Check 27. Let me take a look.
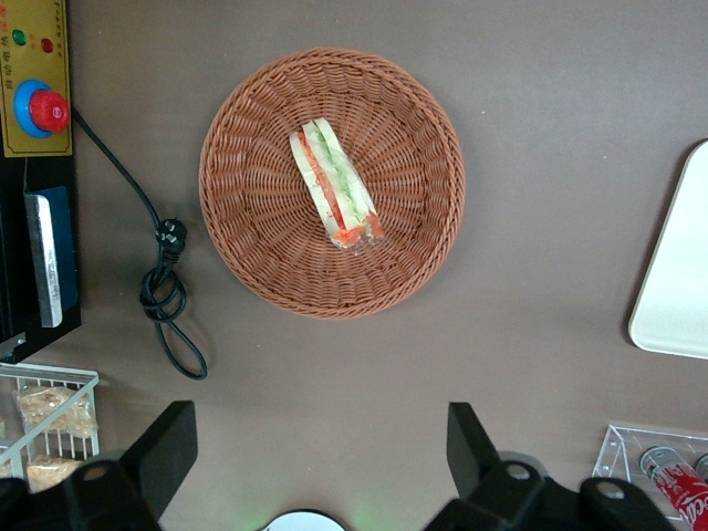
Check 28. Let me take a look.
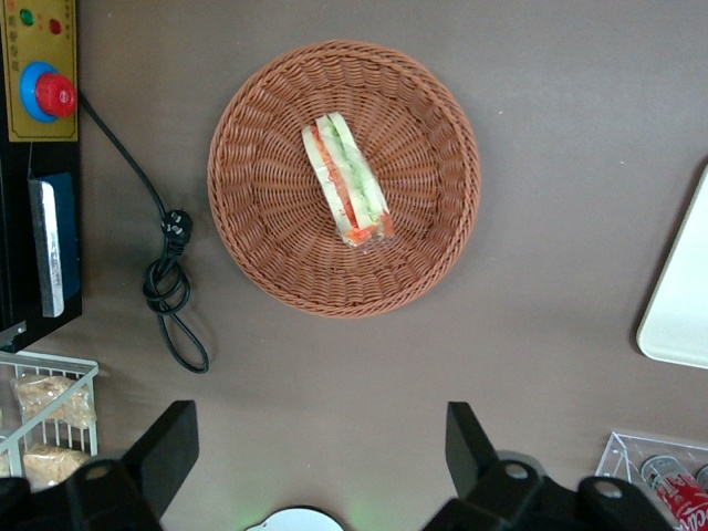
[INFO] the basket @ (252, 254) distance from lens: 501 mm
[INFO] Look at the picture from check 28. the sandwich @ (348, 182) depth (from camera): 415 mm
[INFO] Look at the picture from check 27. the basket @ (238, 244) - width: 294 mm
